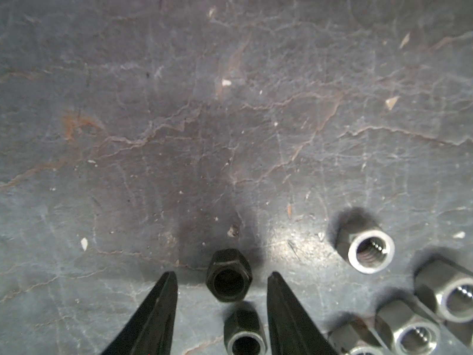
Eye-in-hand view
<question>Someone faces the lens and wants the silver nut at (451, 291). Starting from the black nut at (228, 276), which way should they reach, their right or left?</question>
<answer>Left.</answer>
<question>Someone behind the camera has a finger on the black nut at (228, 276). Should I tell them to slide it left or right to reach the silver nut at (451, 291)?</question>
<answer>Right.</answer>
